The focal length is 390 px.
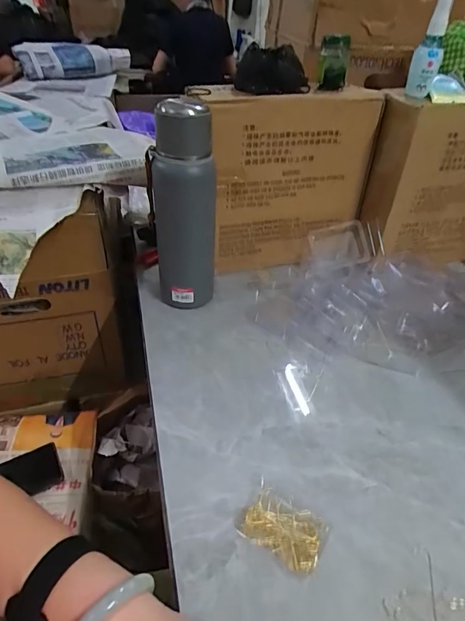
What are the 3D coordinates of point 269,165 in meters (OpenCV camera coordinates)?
(0.057, -0.222, 0.605)

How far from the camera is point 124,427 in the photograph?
2.624 ft

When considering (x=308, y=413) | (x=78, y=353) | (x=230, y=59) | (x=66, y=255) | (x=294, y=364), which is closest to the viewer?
(x=308, y=413)

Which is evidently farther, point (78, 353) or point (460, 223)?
point (78, 353)

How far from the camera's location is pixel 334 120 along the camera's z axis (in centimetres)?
58.3

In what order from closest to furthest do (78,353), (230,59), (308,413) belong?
(308,413) < (78,353) < (230,59)

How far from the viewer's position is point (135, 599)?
26.8 cm

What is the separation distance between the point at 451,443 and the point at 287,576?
0.24 meters

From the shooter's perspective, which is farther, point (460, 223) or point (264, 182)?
point (460, 223)

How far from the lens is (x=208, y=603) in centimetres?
30.9

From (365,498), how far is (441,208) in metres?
0.51

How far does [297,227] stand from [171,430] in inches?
15.79

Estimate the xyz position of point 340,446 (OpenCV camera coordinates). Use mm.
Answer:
(117, 147, 428)

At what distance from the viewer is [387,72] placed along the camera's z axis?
30.79 inches

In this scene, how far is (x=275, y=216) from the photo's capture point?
0.66 metres

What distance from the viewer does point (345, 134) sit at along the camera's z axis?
60.4 centimetres

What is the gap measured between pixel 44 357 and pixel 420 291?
70.2 cm

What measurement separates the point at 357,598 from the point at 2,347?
0.71 m

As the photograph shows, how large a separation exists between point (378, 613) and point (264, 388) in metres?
0.24

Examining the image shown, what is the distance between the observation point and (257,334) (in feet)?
1.86

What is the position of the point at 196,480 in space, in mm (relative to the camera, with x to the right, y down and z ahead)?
(-36, 168, 391)

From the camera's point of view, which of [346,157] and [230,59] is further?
[230,59]

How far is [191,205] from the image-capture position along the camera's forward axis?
1.822 feet
